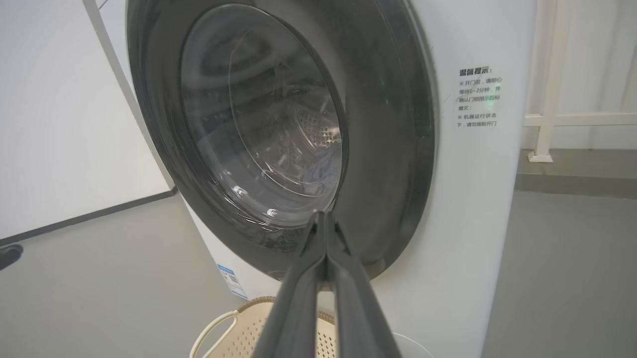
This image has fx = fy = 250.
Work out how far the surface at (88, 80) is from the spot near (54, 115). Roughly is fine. 23cm or so.
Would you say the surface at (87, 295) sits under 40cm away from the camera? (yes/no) no
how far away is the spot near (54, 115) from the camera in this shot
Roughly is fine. Its depth is about 112cm.
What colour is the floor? grey
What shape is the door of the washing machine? The door is round.
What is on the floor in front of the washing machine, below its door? a laundry basket
